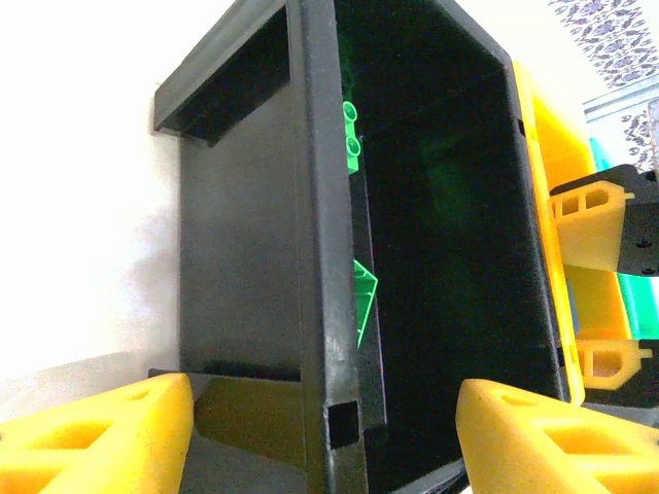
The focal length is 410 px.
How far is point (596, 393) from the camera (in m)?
0.150
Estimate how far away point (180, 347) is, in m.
0.125
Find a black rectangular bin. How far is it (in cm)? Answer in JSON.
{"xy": [436, 211], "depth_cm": 17.4}
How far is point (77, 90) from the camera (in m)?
0.122
